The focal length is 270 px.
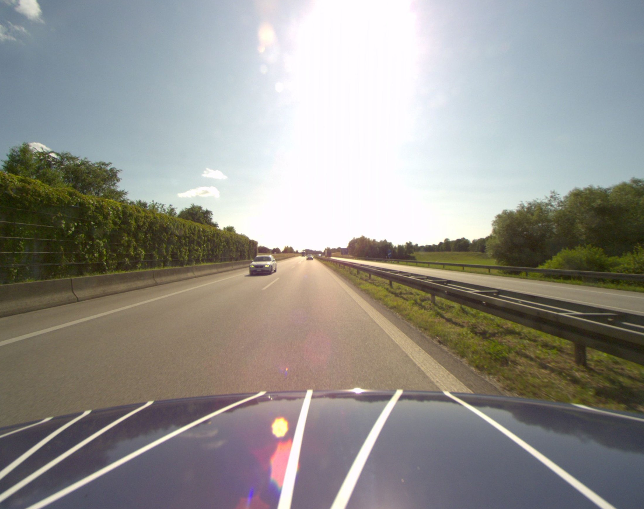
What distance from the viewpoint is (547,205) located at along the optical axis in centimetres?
4010

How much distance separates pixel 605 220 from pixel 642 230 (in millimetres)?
3471

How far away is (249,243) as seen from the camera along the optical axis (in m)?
42.8

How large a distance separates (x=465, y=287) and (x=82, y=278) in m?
17.9

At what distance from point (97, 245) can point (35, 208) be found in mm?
3030

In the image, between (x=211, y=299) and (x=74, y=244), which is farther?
(x=74, y=244)

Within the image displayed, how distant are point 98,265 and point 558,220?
5090 centimetres

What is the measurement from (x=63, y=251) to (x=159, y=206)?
62867 mm

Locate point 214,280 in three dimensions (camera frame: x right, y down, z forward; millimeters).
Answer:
(-7523, 1774, 18024)

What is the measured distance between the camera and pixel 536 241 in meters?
38.1

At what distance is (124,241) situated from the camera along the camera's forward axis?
1388 cm

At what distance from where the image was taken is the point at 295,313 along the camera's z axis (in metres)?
7.38

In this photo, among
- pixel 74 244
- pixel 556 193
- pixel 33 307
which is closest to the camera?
pixel 33 307

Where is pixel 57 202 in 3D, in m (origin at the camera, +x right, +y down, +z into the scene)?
(-10.68, -2.08, 10.18)

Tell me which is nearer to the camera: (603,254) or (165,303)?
(165,303)

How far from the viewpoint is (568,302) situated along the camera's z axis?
952 centimetres

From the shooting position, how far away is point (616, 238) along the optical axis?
117 feet

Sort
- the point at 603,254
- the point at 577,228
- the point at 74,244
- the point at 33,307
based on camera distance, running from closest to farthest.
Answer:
the point at 33,307, the point at 74,244, the point at 603,254, the point at 577,228

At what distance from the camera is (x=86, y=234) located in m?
11.8

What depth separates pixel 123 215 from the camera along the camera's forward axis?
14.0 m

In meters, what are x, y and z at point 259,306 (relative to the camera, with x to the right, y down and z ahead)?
(-2.10, 1.69, 8.61)

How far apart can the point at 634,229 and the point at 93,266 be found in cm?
5365

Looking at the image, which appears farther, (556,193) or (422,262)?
(556,193)
